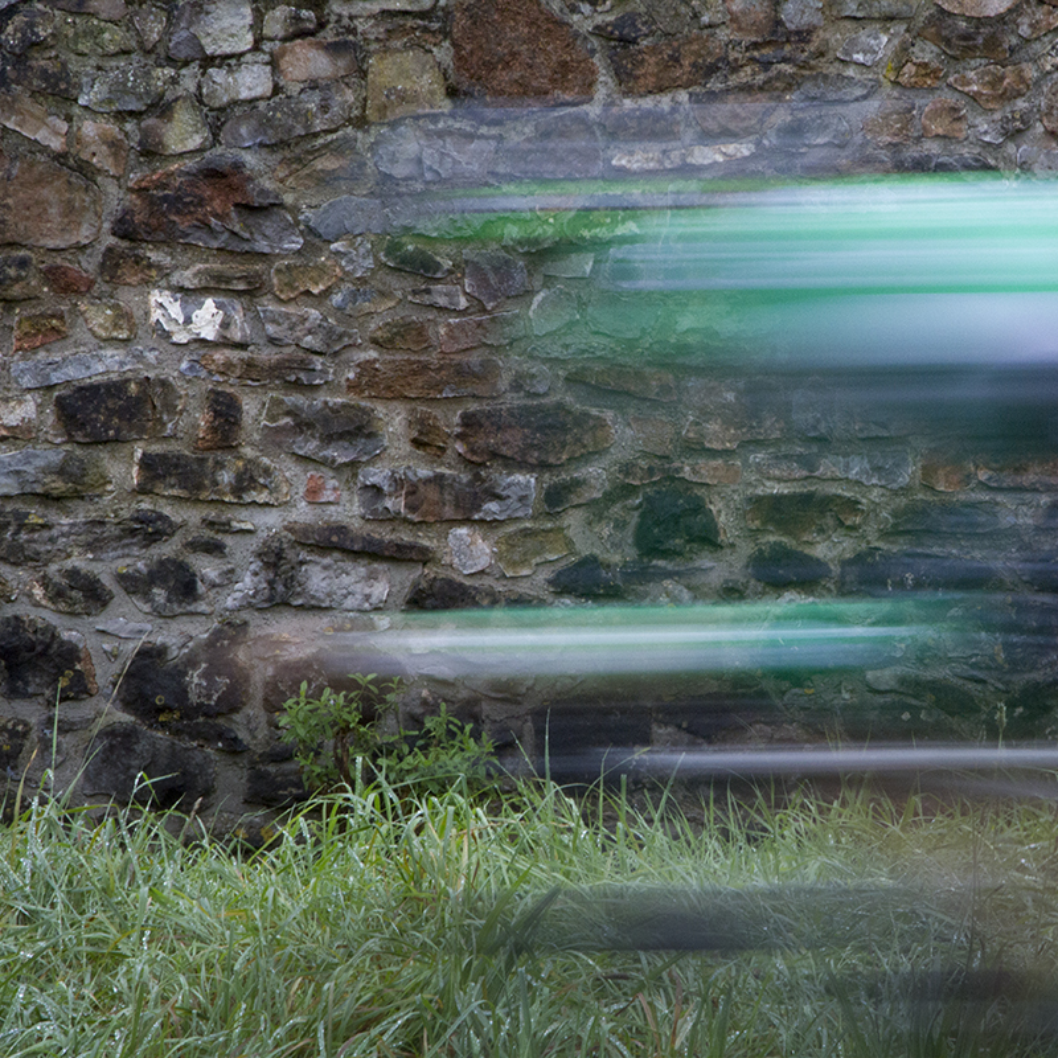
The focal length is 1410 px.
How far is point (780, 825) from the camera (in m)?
1.404
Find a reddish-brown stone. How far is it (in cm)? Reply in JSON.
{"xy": [208, 208], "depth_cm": 246.4}
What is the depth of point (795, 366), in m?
1.390
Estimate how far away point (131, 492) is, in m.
3.593
